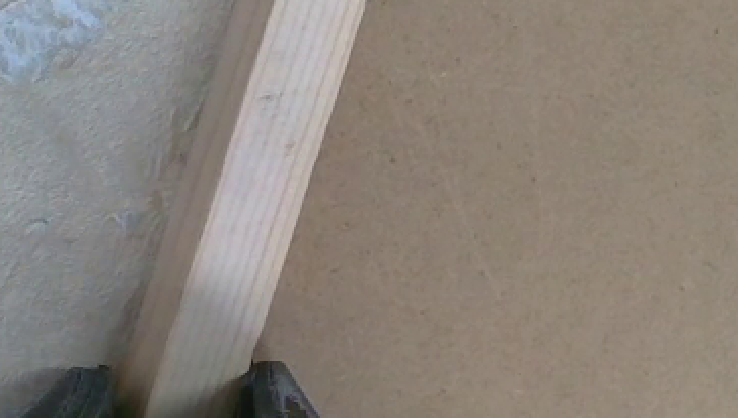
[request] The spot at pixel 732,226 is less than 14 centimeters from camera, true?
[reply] no
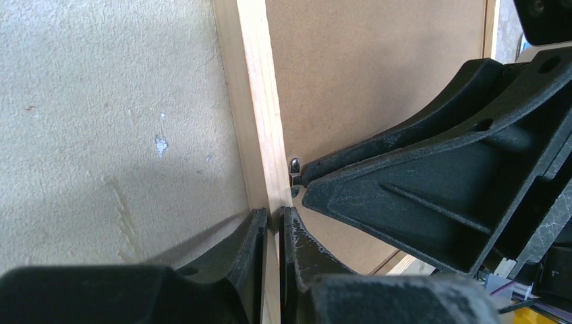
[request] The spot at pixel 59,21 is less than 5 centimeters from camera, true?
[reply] no
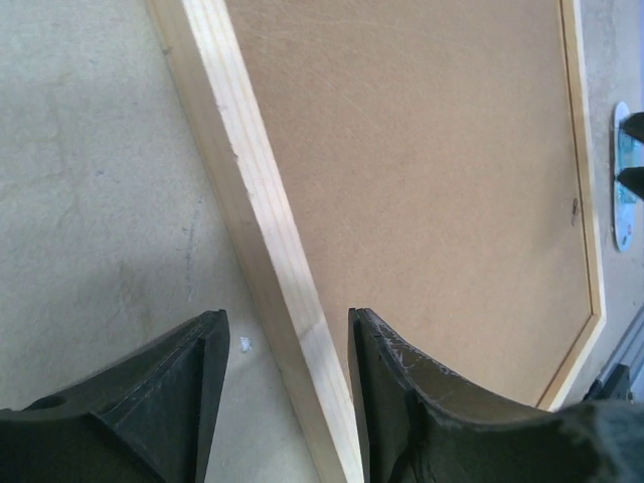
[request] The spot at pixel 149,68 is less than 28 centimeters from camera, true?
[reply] yes
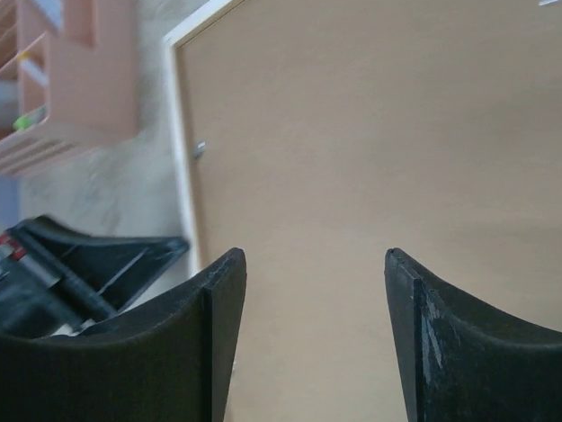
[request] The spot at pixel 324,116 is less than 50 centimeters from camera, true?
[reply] yes
